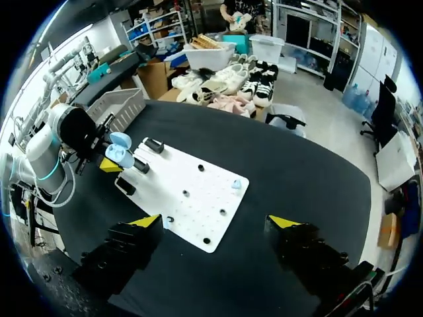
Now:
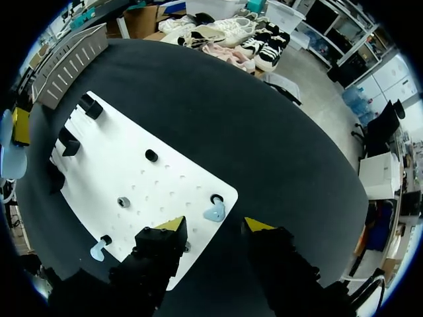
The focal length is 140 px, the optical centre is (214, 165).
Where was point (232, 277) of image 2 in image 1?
[256, 238]
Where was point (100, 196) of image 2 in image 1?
[167, 194]
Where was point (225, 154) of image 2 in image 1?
[239, 163]
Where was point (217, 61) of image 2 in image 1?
[226, 113]
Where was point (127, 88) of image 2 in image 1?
[175, 135]
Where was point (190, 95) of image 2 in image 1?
[215, 136]
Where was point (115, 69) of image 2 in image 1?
[161, 123]
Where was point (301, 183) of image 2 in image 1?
[289, 171]
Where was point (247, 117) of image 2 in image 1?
[248, 142]
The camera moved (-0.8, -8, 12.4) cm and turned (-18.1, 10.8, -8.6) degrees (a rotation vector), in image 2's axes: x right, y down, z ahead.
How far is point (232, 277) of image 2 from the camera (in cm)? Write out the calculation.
In image 1: (256, 238)
Lens distortion: too large to triangulate
Depth by eye: about 13.3 cm
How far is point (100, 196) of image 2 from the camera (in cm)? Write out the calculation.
In image 1: (167, 194)
Lens distortion: too large to triangulate
Depth by eye: about 12.4 cm
